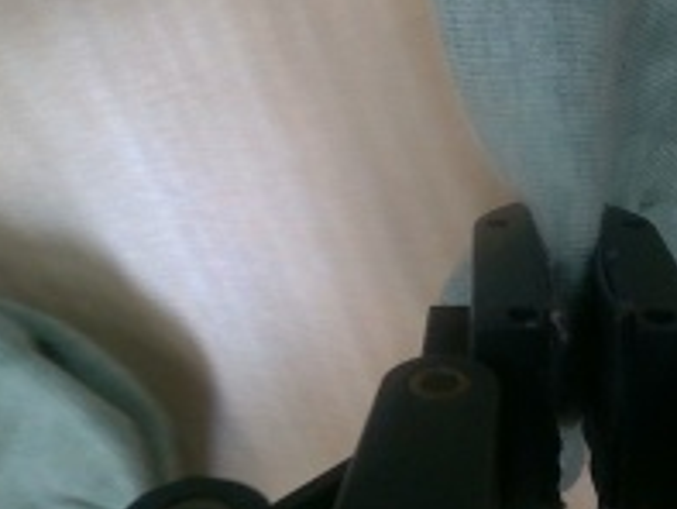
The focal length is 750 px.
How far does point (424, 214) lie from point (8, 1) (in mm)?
86

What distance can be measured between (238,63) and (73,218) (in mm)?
45

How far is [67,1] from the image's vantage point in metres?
0.15

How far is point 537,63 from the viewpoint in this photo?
9.3cm

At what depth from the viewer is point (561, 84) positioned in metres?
0.09

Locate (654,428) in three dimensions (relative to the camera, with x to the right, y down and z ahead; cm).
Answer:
(3.4, 1.9, 7.5)

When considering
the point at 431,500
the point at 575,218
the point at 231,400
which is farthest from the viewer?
the point at 231,400

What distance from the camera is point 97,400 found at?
5.92 inches

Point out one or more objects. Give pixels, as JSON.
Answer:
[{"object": "grey-green sock", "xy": [616, 46]}]

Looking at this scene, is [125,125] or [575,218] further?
[125,125]

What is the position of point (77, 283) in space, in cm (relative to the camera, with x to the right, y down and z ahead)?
(-5.1, 0.6, 16.1)

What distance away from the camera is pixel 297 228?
0.512 ft

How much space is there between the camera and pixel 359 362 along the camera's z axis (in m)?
0.16

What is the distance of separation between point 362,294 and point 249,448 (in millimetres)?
42

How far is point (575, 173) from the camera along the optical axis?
9.5 cm

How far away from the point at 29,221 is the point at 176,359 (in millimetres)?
39

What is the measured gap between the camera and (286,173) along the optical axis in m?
0.15

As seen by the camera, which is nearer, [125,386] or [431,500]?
[431,500]
